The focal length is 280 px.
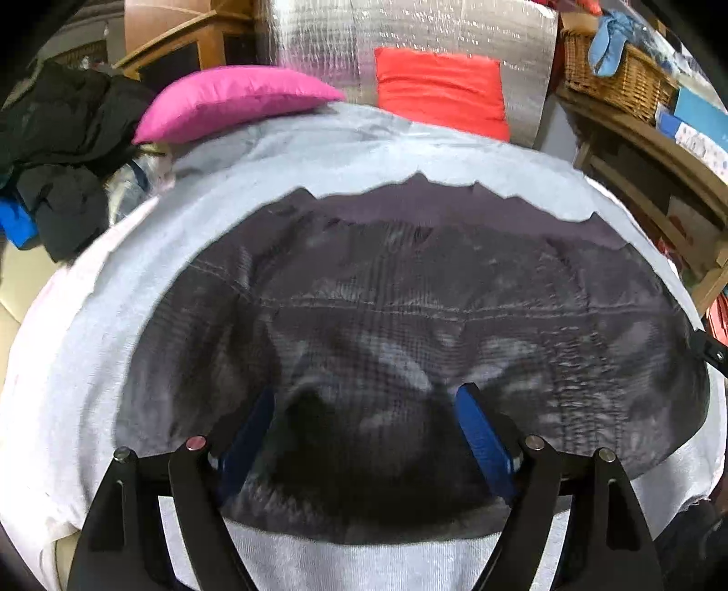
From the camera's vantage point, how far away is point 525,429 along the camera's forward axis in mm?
108

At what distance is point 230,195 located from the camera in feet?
1.182

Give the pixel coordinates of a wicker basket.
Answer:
[619,77]

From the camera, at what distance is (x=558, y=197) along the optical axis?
37.0 centimetres

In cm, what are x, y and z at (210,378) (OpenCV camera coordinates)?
(-8.1, 3.7, 13.1)

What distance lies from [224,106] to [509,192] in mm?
503

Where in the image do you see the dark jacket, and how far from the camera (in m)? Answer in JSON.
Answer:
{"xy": [409, 328], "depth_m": 0.149}

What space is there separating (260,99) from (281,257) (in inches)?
15.72

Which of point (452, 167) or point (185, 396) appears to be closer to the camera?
point (185, 396)

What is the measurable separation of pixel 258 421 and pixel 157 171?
2.045 ft

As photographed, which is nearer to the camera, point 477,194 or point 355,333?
point 355,333

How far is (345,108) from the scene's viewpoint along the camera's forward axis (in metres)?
0.497

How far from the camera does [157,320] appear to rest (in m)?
0.143

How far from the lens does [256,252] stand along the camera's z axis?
0.643 feet

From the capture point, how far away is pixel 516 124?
0.720 meters

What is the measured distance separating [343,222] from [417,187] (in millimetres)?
117

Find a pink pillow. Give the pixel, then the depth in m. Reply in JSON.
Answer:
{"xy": [227, 102], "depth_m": 0.345}

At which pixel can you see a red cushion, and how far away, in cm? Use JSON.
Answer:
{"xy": [439, 86], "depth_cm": 59.0}

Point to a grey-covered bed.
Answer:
[82,345]

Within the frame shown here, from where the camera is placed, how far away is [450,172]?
396 millimetres

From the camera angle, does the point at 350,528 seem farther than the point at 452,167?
No

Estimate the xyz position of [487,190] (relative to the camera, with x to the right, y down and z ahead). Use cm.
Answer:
(16.7, -15.9, 32.1)
